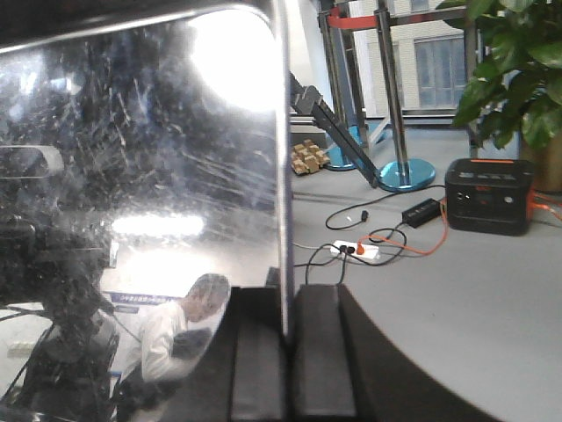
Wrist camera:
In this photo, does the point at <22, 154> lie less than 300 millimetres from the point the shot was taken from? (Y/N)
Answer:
Y
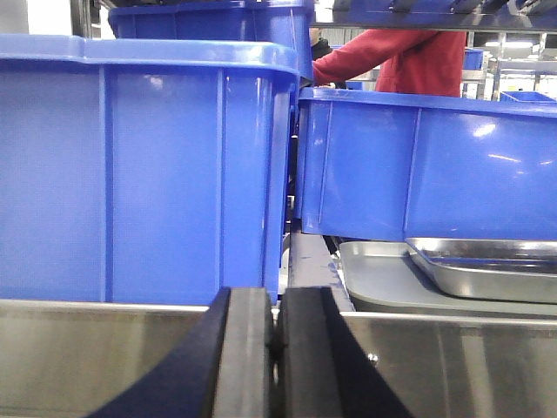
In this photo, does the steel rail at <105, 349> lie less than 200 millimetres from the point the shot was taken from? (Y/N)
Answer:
N
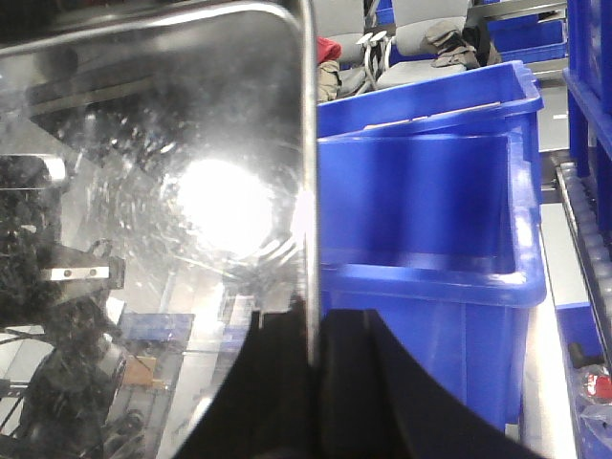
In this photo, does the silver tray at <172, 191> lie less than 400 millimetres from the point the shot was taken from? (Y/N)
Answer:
Y
